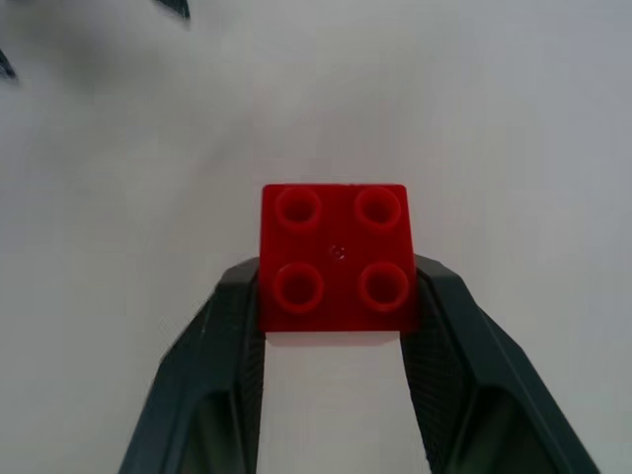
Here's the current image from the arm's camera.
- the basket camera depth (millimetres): Not visible.
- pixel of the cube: [336, 257]
